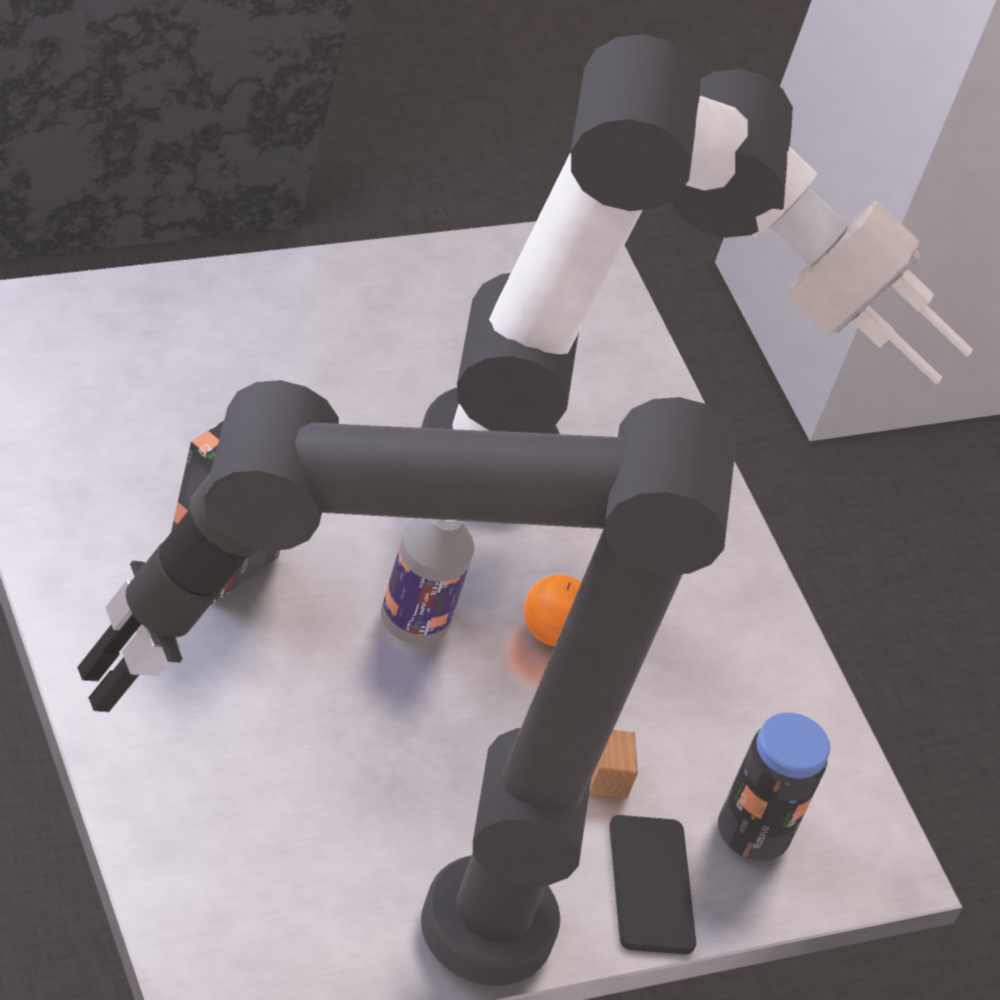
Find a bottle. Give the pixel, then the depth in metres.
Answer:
[427, 580], 3.134 metres

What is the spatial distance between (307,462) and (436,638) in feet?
1.993

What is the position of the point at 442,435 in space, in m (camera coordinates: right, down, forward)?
(-0.044, -0.049, 2.606)

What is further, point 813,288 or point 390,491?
point 813,288

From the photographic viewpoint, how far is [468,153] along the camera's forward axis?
4.946 meters

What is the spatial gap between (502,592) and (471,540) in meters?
0.135

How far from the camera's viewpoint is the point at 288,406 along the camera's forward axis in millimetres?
2658

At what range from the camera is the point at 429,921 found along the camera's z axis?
296.5 cm

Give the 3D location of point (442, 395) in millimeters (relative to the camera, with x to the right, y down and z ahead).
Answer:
(-57, -103, 3373)

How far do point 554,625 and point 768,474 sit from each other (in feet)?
4.918

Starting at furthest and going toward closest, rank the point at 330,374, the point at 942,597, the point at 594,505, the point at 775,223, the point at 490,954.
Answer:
the point at 942,597 → the point at 330,374 → the point at 775,223 → the point at 490,954 → the point at 594,505

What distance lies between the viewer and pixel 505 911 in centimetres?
292.5

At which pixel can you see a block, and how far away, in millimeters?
(616, 766), 3104 millimeters

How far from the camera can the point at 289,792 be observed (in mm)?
3059

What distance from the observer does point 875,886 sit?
313.2cm

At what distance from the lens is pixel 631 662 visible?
2.675m

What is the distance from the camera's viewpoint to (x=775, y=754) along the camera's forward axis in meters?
3.021

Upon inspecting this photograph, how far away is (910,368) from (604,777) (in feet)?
5.483

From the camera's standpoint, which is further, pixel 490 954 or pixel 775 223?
pixel 775 223
